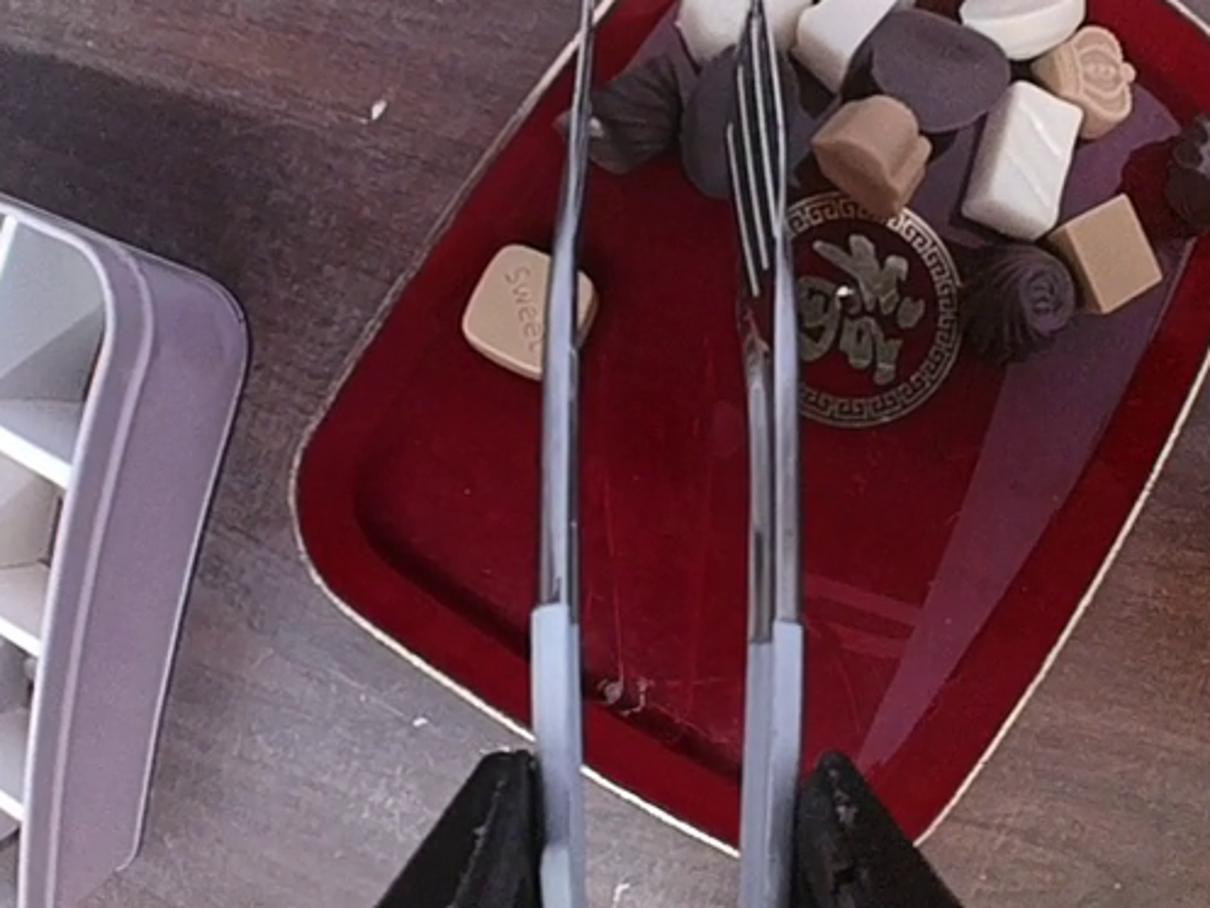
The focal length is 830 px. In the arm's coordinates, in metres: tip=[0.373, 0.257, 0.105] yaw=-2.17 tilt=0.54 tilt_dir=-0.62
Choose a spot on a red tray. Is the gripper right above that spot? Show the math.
Red tray: at (967, 522)
Spot straight below the gripper: (661, 633)
Error right in the picture: about 0.074 m
Error up in the picture: about 0.023 m
Picture right, in the arm's axes = (cos(yaw), sin(yaw)) = (cos(-2.17), sin(-2.17)) = (-0.564, -0.826)
Picture up, in the arm's axes = (-sin(yaw), cos(yaw)) = (0.826, -0.564)
Move = error right * picture right + error up * picture up = 0.074 * (-0.564, -0.826) + 0.023 * (0.826, -0.564) = (-0.023, -0.074) m
Goal = tip + move = (0.373, 0.257) + (-0.023, -0.074) = (0.350, 0.183) m
Distance to move = sqrt((-0.023)^2 + (-0.074)^2) = 0.077 m
Lined up (within 0.02 m)? 0.077 >= 0.02, so no
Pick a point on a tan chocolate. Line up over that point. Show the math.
Tan chocolate: at (1108, 254)
Spot straight below the gripper: (661, 633)
Error right in the picture: about 0.106 m
Error up in the picture: about 0.084 m
Picture right, in the arm's axes = (cos(yaw), sin(yaw)) = (cos(-2.17), sin(-2.17)) = (-0.564, -0.826)
Picture up, in the arm's axes = (-sin(yaw), cos(yaw)) = (0.826, -0.564)
Move = error right * picture right + error up * picture up = 0.106 * (-0.564, -0.826) + 0.084 * (0.826, -0.564) = (0.010, -0.135) m
Goal = tip + move = (0.373, 0.257) + (0.010, -0.135) = (0.383, 0.122) m
Distance to move = sqrt(0.010^2 + (-0.135)^2) = 0.135 m
Lined up before the move (within 0.02 m)? 0.135 >= 0.02, so no
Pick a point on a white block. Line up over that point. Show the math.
White block: at (1033, 127)
Spot straight below the gripper: (661, 633)
Error right in the picture: about 0.091 m
Error up in the picture: about 0.114 m
Picture right, in the arm's axes = (cos(yaw), sin(yaw)) = (cos(-2.17), sin(-2.17)) = (-0.564, -0.826)
Picture up, in the arm's axes = (-sin(yaw), cos(yaw)) = (0.826, -0.564)
Move = error right * picture right + error up * picture up = 0.091 * (-0.564, -0.826) + 0.114 * (0.826, -0.564) = (0.043, -0.139) m
Goal = tip + move = (0.373, 0.257) + (0.043, -0.139) = (0.416, 0.118) m
Distance to move = sqrt(0.043^2 + (-0.139)^2) = 0.145 m
Lined up before the move (within 0.02 m)? 0.145 >= 0.02, so no
